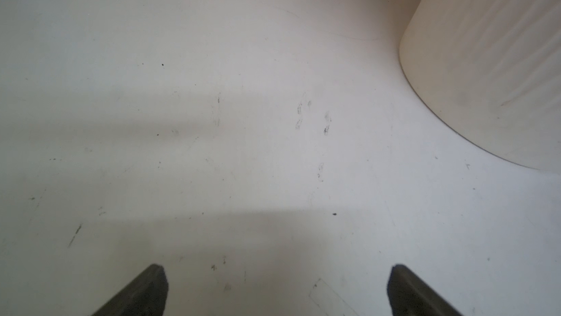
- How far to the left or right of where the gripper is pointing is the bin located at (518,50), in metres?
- 0.17 metres to the right
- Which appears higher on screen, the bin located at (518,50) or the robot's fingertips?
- the bin located at (518,50)
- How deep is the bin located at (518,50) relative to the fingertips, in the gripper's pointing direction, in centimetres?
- 11 centimetres
